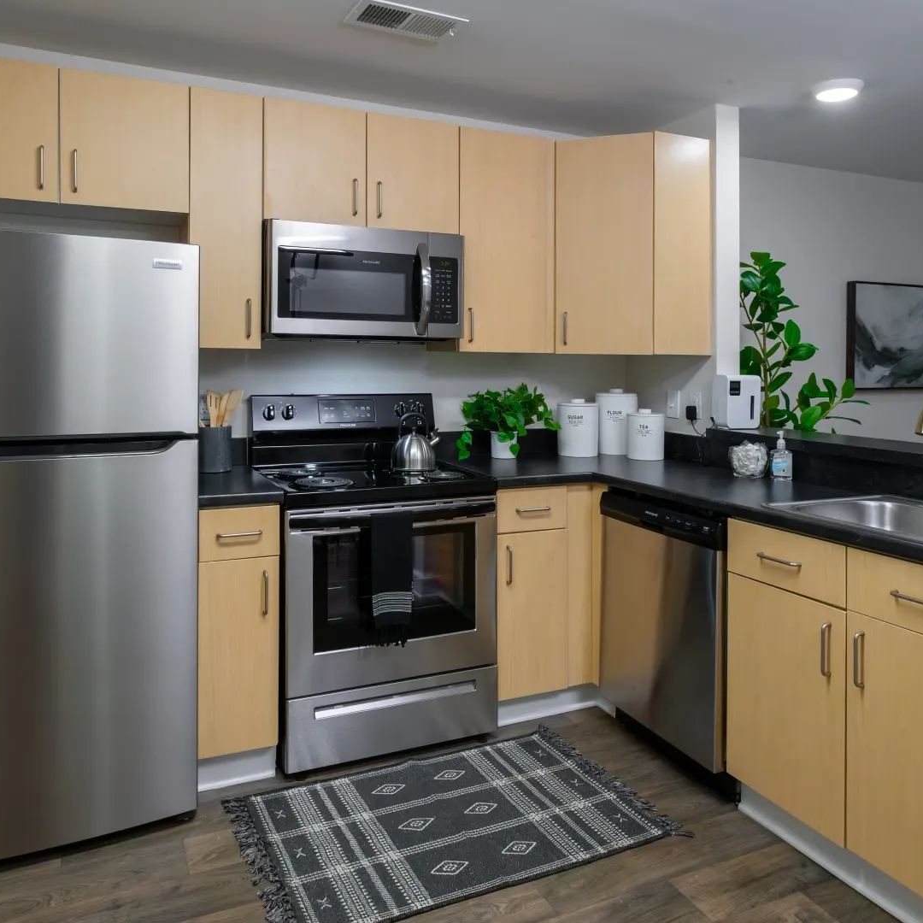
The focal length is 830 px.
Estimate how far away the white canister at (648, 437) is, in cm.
332.2
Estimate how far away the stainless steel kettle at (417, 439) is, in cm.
298.4
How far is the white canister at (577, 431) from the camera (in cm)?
341.6
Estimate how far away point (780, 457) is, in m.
2.805
